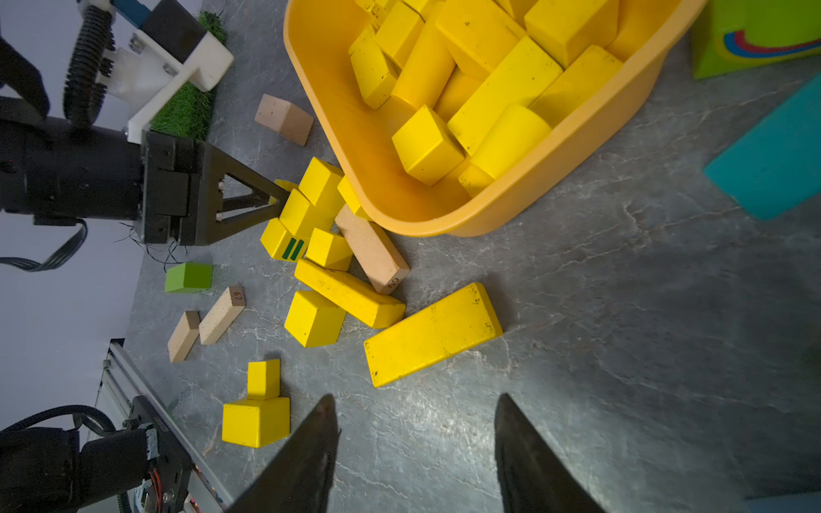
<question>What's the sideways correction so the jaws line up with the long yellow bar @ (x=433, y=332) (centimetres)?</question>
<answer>1 cm to the right</answer>
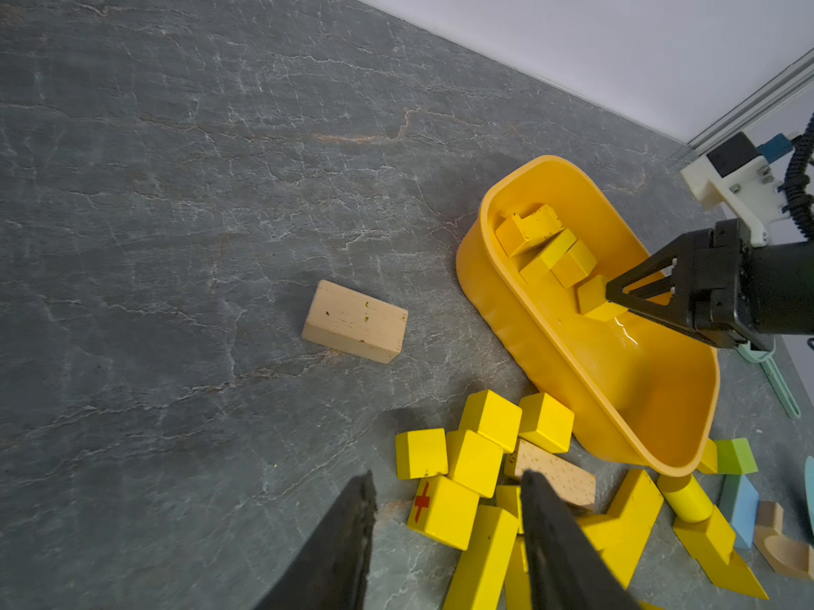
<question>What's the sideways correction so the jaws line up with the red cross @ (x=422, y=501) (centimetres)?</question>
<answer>1 cm to the left</answer>
